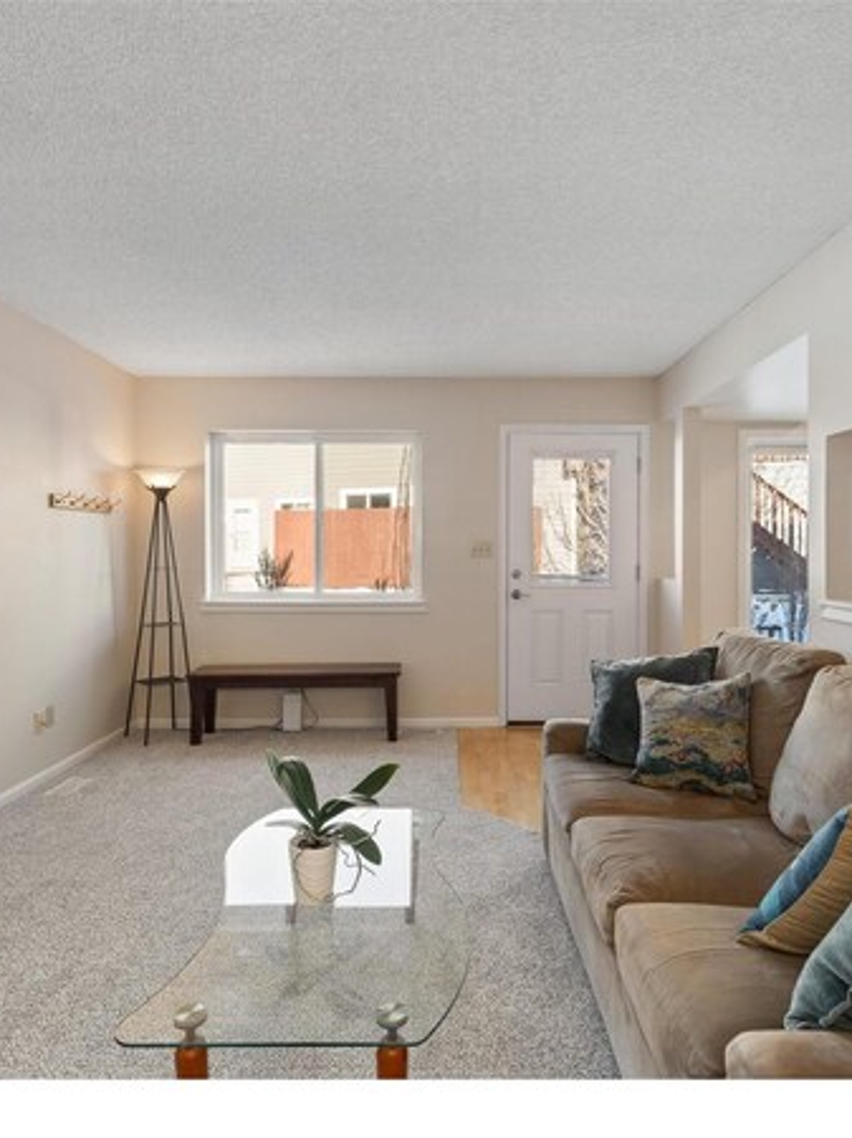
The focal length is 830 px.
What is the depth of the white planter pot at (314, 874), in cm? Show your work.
Edge pixels: (314, 844), (314, 906)
Actual span ≈ 14.5 cm
Span in the image = 906 − 844 = 62 px
Distance from the camera = focal length × actual span ÷ span in the image = 830 × 14.5 ÷ 62 = 194.1 cm
